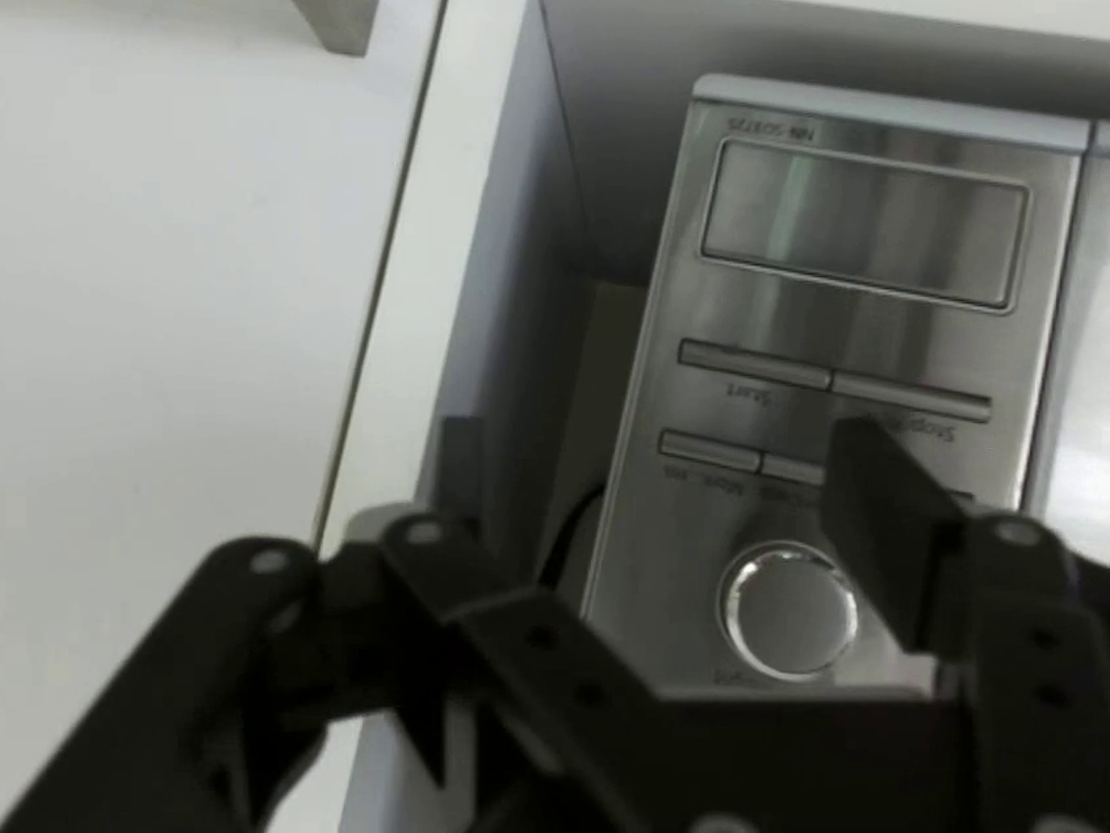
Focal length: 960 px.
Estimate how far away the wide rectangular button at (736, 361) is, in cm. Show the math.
True span ≈ 3.4 cm
Opposite edges: (679, 350), (829, 380)
Span in the image = √((829 - 679)² + (380 - 350)²) = 153 px
Depth = focal length · true span / span in the image = 960 · 3.4 / 153 = 21.3 cm
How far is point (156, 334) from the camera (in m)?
0.23
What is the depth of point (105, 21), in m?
0.24
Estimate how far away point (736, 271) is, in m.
0.22
